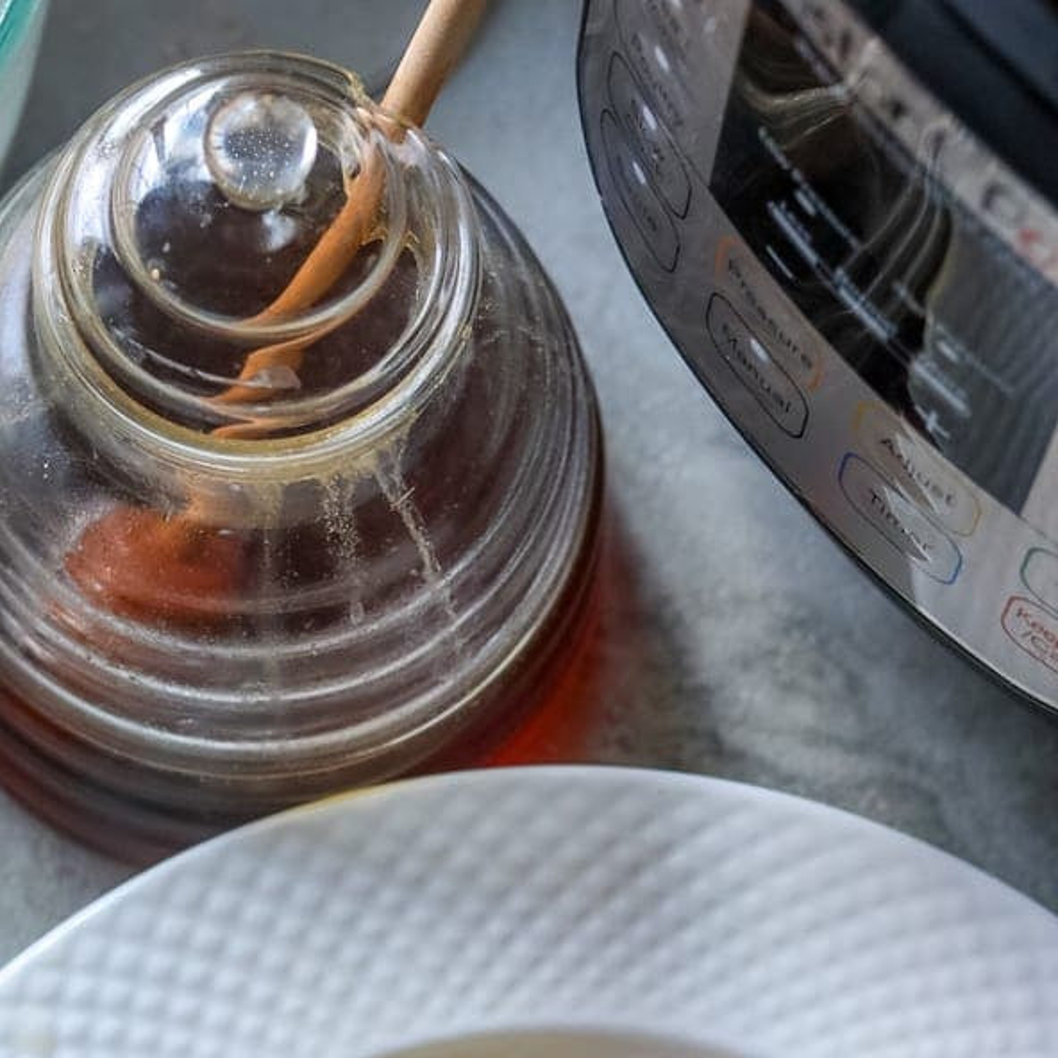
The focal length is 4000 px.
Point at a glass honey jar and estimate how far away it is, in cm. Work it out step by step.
Location: (240, 465)
Opposite edges: (124, 846), (356, 79)
Span in the image = sqrt((356 - 124)**2 + (846 - 79)**2) = 801 px
True span ~ 10.8 cm
Depth = focal length * true span / span in the image = 4000 * 10.8 / 801 = 53.9 cm
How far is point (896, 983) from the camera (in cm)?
54.6
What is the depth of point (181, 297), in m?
0.52
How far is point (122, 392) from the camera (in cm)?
52.4
